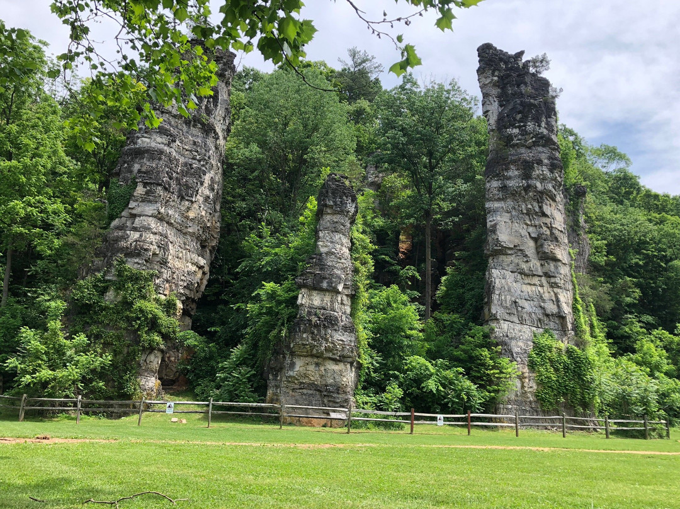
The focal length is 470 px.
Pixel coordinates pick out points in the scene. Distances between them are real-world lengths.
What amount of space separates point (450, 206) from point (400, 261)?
570 cm

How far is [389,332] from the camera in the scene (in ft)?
78.5

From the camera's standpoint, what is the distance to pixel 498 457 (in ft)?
38.1

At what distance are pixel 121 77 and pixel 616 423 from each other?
26.4 metres

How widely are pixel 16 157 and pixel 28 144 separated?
1262mm

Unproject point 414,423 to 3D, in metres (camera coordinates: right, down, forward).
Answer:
(2.76, 6.23, 17.34)

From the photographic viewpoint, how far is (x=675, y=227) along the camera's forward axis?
140ft

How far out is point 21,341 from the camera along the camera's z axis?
1939 centimetres

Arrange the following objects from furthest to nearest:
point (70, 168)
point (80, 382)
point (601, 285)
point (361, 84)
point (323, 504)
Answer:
point (361, 84) > point (601, 285) > point (70, 168) > point (80, 382) > point (323, 504)

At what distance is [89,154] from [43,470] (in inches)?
1082

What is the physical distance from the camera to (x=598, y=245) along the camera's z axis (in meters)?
37.4

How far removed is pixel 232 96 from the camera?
130 feet

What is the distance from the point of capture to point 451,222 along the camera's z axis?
111 ft

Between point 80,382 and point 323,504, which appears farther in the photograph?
point 80,382

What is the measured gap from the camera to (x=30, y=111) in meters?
26.8

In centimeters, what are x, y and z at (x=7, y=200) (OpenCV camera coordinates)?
(-1700, -279, 2402)

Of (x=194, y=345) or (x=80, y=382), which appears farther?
(x=194, y=345)

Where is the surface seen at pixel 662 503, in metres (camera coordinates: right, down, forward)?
(4.71, 3.64, 6.86)

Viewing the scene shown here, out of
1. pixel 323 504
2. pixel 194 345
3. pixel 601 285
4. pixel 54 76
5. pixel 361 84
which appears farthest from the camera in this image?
pixel 361 84

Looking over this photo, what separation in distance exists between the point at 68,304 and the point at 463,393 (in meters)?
18.6

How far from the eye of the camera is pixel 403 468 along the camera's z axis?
9.11 metres

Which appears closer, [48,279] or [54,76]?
[54,76]

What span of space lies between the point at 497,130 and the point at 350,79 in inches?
1117
